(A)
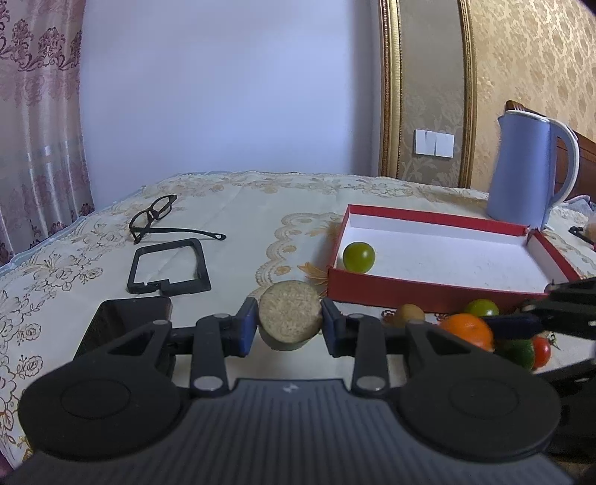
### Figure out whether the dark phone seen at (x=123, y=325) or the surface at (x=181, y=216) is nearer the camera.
dark phone seen at (x=123, y=325)

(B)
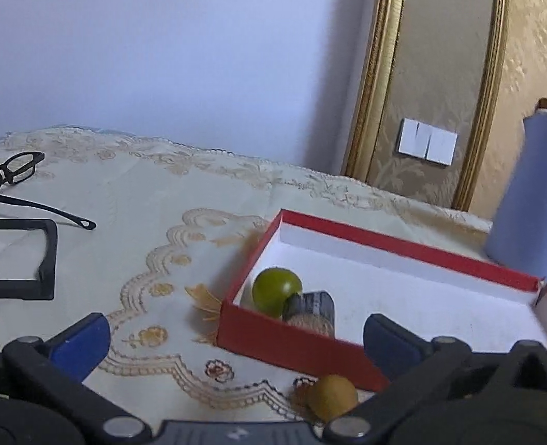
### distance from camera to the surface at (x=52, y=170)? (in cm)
46

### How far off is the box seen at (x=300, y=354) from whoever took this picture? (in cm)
22

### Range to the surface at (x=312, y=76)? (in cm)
96

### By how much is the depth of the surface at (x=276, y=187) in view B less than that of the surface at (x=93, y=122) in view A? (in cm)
33

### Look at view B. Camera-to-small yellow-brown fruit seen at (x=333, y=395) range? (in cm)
18

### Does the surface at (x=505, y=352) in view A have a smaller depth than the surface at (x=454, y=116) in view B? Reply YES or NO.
YES

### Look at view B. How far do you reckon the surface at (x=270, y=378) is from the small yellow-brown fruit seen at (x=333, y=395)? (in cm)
4

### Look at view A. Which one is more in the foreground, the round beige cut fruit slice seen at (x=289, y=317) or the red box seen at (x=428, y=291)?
round beige cut fruit slice

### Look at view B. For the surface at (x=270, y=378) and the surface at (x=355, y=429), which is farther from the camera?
surface at (x=270, y=378)

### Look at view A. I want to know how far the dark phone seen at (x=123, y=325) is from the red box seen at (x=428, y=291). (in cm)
27

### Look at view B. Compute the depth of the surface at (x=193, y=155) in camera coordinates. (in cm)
66

